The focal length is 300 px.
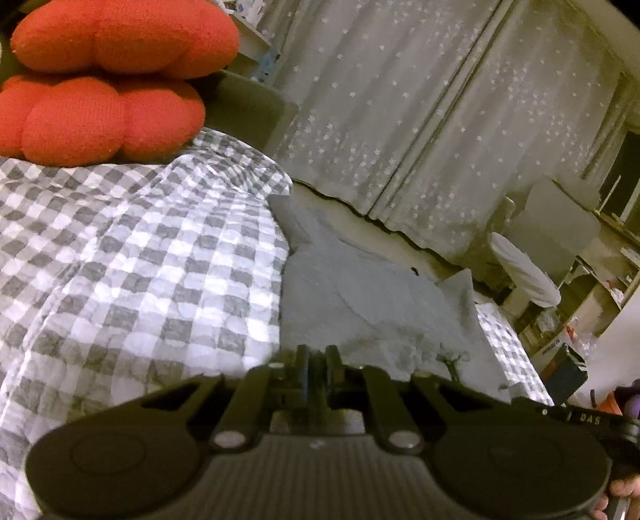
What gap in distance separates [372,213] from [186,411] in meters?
1.859

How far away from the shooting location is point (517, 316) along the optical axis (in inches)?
74.62

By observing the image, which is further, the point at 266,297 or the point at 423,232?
the point at 423,232

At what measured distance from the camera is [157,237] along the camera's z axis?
201 millimetres

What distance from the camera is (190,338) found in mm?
154

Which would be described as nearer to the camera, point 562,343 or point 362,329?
point 362,329

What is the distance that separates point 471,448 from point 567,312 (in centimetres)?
202.0

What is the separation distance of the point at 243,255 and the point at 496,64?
6.651 feet

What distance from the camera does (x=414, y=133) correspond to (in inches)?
60.57

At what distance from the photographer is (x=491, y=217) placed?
68.18 inches

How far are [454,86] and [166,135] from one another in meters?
1.741

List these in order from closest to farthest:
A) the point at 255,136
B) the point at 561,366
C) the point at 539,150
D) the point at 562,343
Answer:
the point at 255,136 < the point at 561,366 < the point at 562,343 < the point at 539,150

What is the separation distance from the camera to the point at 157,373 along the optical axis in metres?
0.128

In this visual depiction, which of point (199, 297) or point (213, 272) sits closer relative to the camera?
point (199, 297)

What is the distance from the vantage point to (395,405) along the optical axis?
7.4cm

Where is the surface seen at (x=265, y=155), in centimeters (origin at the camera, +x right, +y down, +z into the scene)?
(-9.7, -24.2, 53.0)

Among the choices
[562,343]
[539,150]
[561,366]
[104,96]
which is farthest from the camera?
[539,150]

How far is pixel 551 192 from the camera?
1.285 meters

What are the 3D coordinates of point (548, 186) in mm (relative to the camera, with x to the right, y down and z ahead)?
(1368, -568, 1302)

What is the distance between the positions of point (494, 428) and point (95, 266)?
0.215m

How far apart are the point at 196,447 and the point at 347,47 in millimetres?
1860

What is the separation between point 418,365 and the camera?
221 mm

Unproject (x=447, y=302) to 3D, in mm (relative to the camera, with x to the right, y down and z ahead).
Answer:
(169, 26, 360)
